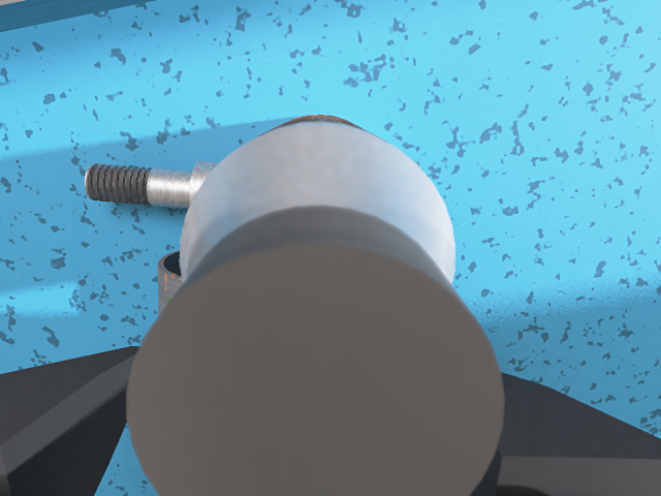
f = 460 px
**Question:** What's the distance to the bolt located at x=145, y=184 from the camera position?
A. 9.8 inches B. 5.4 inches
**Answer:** B

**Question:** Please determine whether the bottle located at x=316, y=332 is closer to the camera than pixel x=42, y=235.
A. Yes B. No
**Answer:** A

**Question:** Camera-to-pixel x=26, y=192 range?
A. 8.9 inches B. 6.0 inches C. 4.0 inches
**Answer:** B

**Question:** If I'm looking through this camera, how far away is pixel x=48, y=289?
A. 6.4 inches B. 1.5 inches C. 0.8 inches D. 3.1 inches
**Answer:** A

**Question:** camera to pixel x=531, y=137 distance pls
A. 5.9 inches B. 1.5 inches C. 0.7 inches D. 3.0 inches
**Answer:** A

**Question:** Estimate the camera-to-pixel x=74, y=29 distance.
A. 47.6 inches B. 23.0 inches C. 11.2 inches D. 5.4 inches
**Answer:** D

